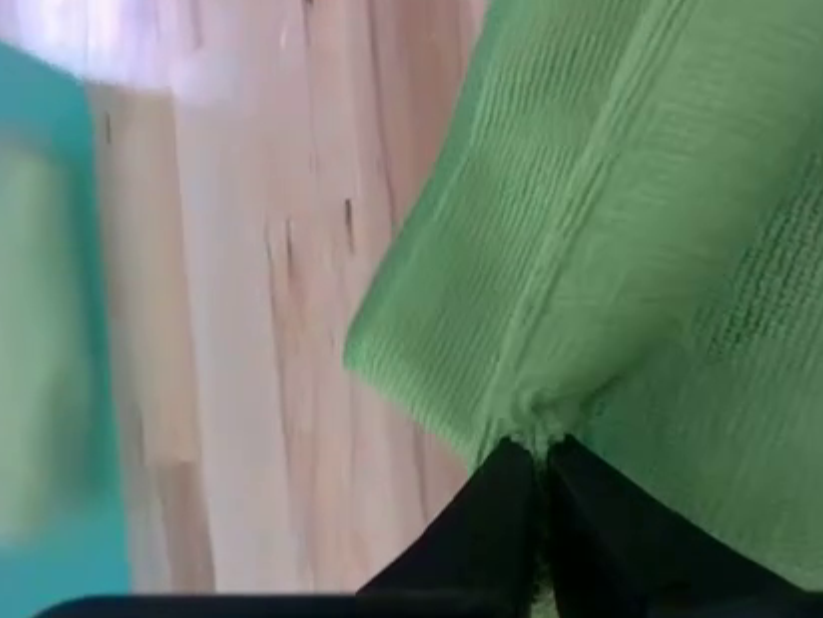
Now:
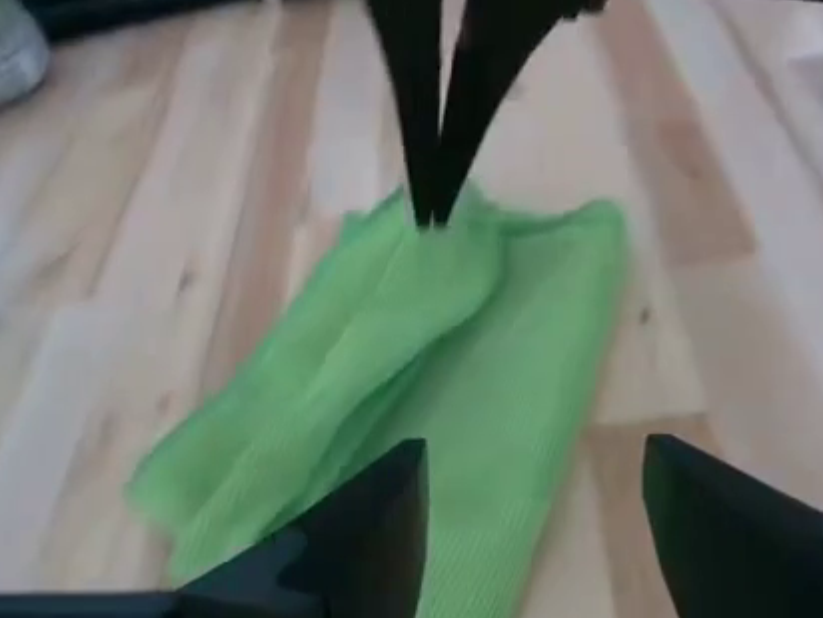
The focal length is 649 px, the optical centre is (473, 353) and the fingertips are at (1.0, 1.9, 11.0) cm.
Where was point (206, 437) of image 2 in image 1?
[432, 264]
